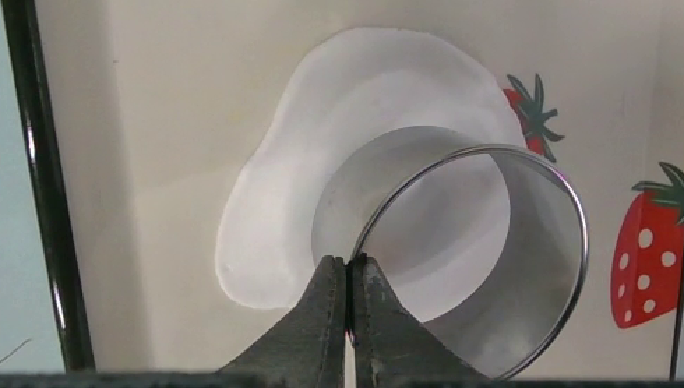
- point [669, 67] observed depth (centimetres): 26.2
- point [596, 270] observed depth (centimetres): 26.5
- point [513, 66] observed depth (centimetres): 21.5
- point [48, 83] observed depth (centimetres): 14.2
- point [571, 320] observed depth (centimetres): 26.4
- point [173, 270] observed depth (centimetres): 16.6
